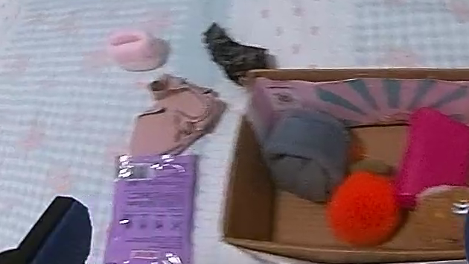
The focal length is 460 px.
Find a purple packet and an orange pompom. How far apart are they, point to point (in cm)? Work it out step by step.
Purple packet: pixel (152, 210), depth: about 47.2 cm
Orange pompom: pixel (362, 206), depth: about 38.7 cm
Gap in the image plane: about 21.1 cm
Depth gap = 47.2 - 38.7 = 8.5 cm
Distance = sqrt(gap in the image plane^2 + depth gap^2) = sqrt(21.1^2 + 8.5^2) = 22.7 cm
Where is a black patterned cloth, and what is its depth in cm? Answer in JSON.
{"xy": [235, 51], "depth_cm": 54.2}
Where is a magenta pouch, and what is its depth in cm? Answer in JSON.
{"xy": [435, 154], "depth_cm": 39.4}
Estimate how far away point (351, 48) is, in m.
0.543
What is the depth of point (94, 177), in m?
0.518
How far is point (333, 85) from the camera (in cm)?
42.4
